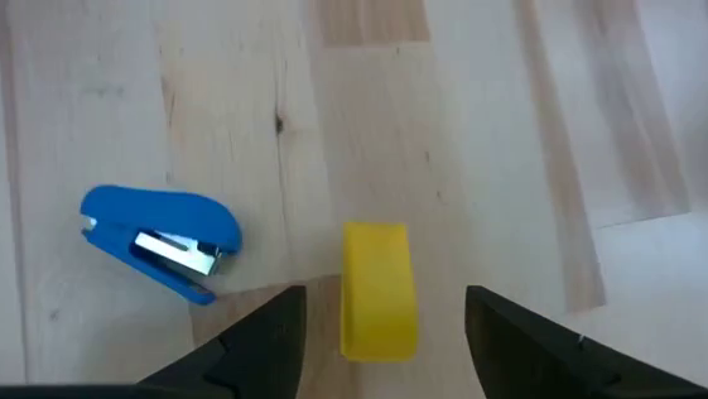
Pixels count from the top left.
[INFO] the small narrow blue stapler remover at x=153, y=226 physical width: 2.2 cm
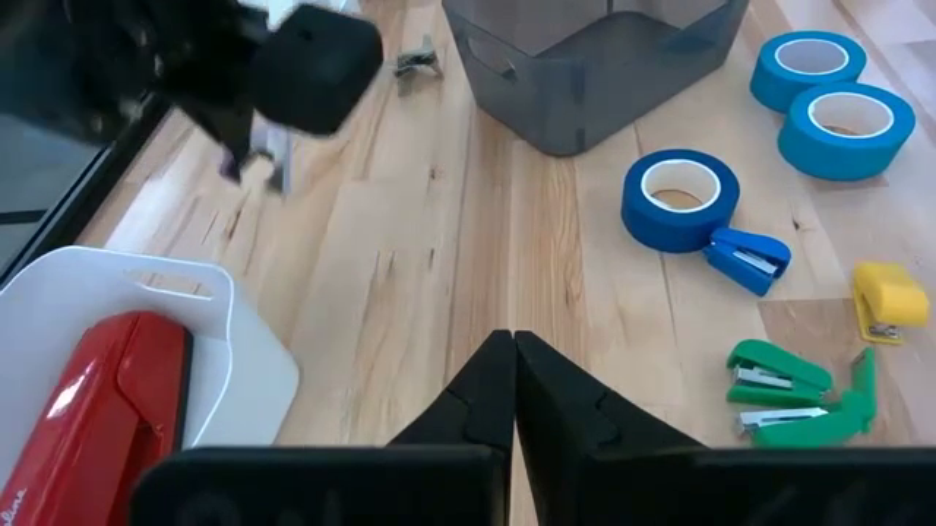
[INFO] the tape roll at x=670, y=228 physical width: 6.1 cm
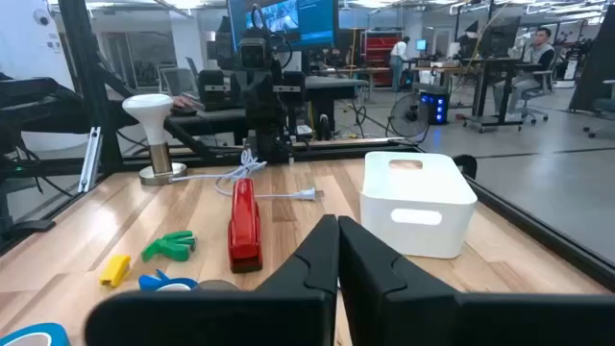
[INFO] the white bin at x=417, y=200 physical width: 13.1 cm
